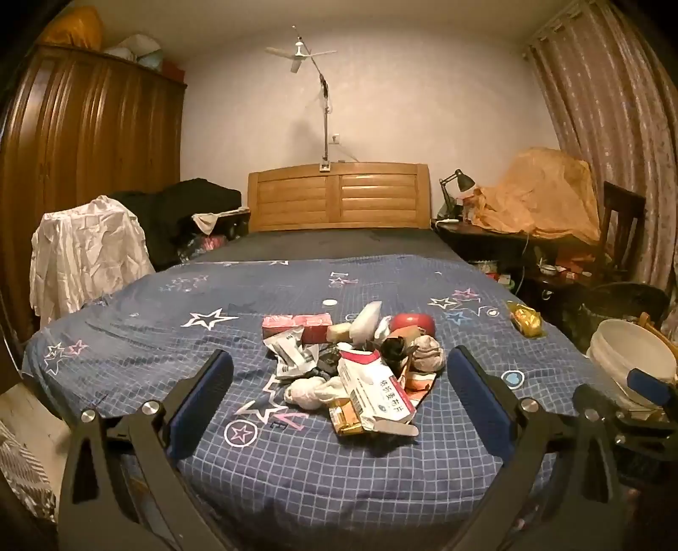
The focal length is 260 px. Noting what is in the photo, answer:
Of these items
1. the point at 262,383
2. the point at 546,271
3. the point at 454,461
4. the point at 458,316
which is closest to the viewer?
the point at 454,461

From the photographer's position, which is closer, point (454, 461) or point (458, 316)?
point (454, 461)

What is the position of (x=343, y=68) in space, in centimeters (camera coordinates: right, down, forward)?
(1.4, -189.4, 175.8)

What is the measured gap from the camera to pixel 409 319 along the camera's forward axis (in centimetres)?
44.2

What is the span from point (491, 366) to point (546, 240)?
1.354 m

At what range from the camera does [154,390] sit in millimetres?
311

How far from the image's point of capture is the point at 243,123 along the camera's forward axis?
6.451 feet

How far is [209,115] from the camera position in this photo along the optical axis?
196.3 cm

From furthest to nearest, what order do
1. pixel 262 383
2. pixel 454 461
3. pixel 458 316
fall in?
pixel 458 316 → pixel 262 383 → pixel 454 461

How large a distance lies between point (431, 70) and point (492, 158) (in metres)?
0.989

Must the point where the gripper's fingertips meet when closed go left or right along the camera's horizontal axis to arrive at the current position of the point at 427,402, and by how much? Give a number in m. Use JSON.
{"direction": "right", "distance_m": 0.113}

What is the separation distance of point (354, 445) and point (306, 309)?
1.548 ft

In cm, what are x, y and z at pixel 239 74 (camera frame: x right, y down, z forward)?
(-101.2, -204.1, 183.3)

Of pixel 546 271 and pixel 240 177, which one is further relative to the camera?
pixel 240 177

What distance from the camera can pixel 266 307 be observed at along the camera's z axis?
0.715m

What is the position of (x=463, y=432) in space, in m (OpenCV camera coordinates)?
(0.140, 0.175, 0.238)

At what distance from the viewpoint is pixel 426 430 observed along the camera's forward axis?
25.2cm

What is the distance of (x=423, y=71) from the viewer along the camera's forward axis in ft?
5.537

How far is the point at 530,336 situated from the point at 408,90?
2.229 m

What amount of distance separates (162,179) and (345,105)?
179.6 centimetres

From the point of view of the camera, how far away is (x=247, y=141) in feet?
6.590

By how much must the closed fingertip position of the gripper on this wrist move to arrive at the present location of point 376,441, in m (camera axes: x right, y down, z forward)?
(0.039, 0.143, 0.115)

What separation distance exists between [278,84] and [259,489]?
8.704 ft

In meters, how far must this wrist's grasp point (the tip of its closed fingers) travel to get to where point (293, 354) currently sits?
0.285

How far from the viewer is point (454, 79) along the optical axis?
1.662 m

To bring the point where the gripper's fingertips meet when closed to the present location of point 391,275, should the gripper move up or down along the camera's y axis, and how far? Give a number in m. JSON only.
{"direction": "up", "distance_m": 0.051}
